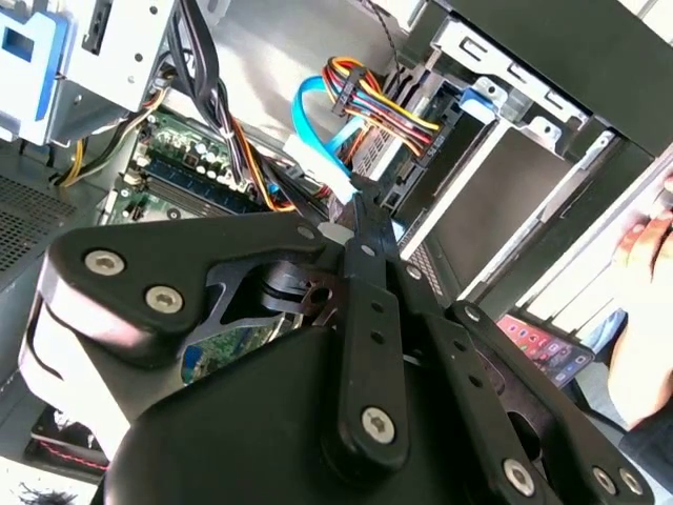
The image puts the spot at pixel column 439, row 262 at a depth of 32.0 cm.
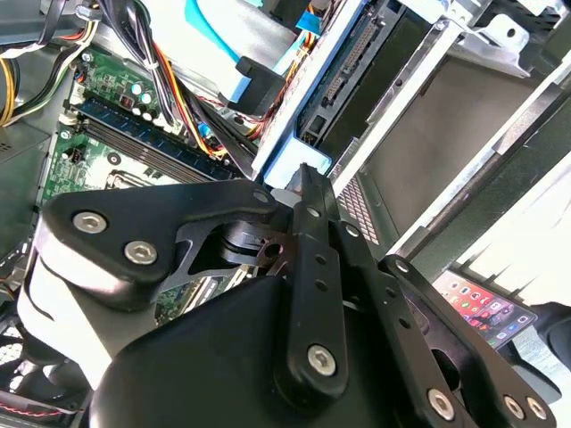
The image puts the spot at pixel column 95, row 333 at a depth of 6.3 cm.
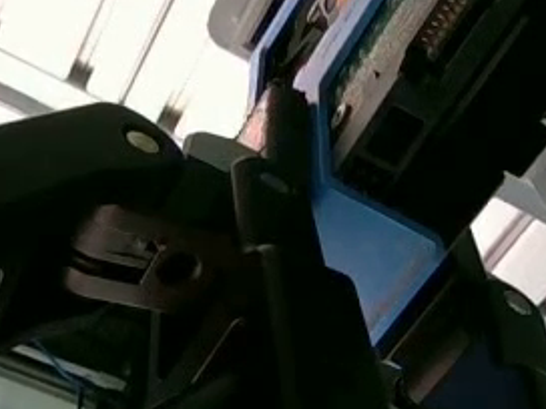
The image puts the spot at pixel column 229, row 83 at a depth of 32.7 cm.
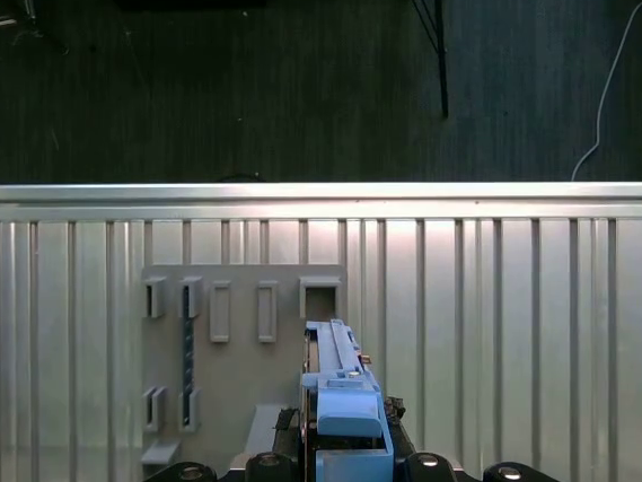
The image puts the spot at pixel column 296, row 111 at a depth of 126.7 cm.
